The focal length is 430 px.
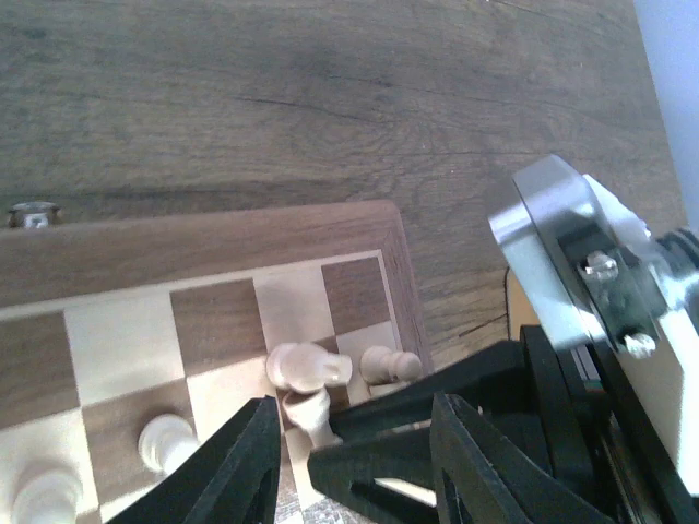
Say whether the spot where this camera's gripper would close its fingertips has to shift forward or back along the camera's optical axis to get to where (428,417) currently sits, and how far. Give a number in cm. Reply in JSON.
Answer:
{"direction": "forward", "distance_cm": 5.4}

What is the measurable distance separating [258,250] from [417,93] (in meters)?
0.165

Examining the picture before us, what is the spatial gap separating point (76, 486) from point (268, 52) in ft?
0.639

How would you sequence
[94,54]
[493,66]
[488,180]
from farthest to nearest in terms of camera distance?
[493,66], [488,180], [94,54]

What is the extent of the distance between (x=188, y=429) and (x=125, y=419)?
0.77 inches

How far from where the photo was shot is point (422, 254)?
9.86 inches

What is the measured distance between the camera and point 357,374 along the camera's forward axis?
0.183 metres

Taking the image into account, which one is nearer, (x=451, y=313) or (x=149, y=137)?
(x=149, y=137)

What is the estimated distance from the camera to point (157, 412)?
13.8cm

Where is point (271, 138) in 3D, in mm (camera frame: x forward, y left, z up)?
(206, 40, 61)

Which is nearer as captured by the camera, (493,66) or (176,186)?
(176,186)

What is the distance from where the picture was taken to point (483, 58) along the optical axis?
0.316 m

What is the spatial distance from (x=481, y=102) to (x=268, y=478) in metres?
0.294

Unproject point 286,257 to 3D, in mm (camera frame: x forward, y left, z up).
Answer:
(173, 27, 3)

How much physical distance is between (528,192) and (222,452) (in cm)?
8.7

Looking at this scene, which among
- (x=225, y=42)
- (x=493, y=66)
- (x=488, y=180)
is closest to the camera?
(x=225, y=42)

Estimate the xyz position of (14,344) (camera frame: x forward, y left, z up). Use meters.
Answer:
(0.120, 0.096, -0.022)

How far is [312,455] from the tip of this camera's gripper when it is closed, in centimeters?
6.3

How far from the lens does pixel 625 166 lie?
1.399ft

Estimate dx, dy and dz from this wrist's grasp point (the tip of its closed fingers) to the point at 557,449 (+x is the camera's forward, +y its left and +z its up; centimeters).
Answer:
(1.1, -5.1, -1.1)

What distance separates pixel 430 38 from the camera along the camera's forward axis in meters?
0.284

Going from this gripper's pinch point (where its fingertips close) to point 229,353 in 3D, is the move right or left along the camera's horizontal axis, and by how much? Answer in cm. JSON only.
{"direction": "left", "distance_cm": 4.5}

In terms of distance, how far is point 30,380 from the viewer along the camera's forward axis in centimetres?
12.1

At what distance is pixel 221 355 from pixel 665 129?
58.2cm

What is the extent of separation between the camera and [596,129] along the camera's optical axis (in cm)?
40.4

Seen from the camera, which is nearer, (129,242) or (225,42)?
(129,242)

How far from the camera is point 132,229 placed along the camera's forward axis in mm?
142
